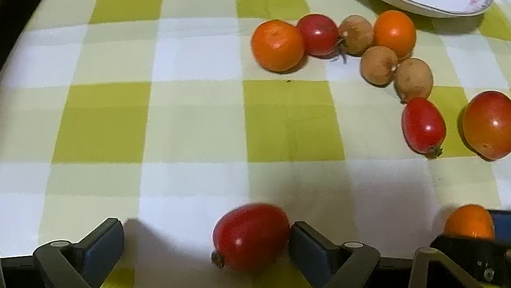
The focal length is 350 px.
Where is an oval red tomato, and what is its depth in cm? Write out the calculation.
Position in the image: (250, 236)
Endpoints: (213, 228), (286, 244)
Apparent size = sqrt((286 - 213)^2 + (244 - 228)^2) = 75 px
Real size ≈ 3.1 cm
Depth = focal length * real size / apparent size = 350 * 3.1 / 75 = 14.5 cm
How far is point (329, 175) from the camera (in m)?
0.176
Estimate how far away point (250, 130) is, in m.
0.190
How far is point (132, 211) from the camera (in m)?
0.169
